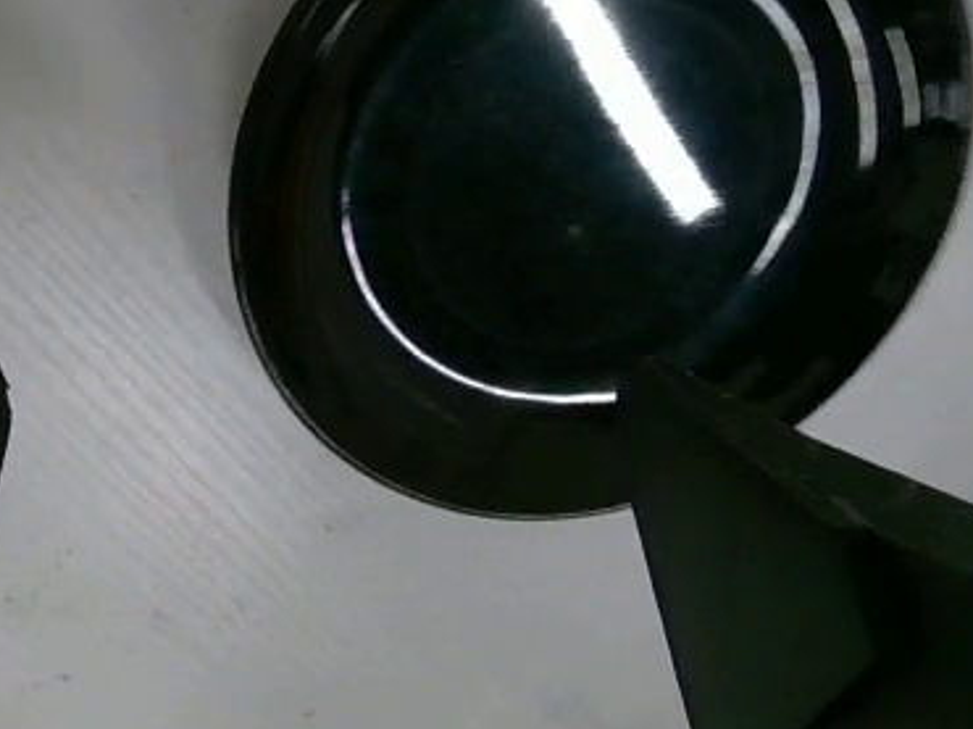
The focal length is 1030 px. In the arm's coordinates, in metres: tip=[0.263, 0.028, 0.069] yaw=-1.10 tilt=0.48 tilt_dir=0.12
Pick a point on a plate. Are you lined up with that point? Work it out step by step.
Plate: at (598, 225)
Going straight down, the gripper lands at: (268, 247)
Error right in the picture ≈ 0.068 m
Error up in the picture ≈ -0.004 m
Picture right, in the arm's axes = (cos(yaw), sin(yaw)) = (cos(-1.10), sin(-1.10)) = (0.454, -0.891)
Picture up, in the arm's axes = (-sin(yaw), cos(yaw)) = (0.891, 0.454)
Move = error right × picture right + error up × picture up = 0.068 × (0.454, -0.891) + (-0.004) × (0.891, 0.454) = (0.027, -0.062) m
Target = tip + move = (0.263, 0.028) + (0.027, -0.062) = (0.290, -0.034) m
Length of the move = √(0.027² + (-0.062)²) = 0.068 m
Lined up (within 0.02 m)? 0.068 ≥ 0.02, so no
